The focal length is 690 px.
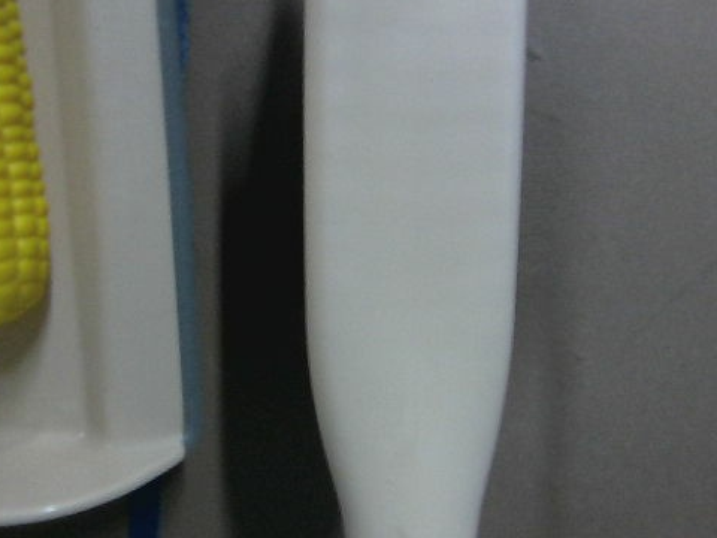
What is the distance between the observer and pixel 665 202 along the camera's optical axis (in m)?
0.211

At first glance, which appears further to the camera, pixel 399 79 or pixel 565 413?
pixel 565 413

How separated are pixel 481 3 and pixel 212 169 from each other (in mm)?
116

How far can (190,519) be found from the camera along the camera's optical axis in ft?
0.707

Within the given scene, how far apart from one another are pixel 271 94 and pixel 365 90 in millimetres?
100

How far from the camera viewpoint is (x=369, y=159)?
0.117m

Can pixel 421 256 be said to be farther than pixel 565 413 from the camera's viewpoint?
No

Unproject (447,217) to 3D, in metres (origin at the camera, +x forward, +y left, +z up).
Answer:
(0.117, -0.015, 0.009)

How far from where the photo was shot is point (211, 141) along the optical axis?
210 mm

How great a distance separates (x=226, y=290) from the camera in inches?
8.36

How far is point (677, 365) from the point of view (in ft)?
0.700

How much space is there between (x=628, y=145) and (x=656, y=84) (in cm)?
2.0

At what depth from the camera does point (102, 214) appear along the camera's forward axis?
0.205 metres

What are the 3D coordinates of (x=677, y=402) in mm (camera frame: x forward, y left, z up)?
(214, -98, -41)

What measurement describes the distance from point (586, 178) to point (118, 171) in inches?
5.52

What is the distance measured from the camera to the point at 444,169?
4.58 inches

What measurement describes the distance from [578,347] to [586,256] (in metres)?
0.028

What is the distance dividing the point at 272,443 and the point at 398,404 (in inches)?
4.18

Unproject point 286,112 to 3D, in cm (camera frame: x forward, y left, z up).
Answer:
(21.0, 2.2, 4.7)

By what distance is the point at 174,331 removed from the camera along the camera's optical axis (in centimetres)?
21.1

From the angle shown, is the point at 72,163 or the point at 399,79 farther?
the point at 72,163
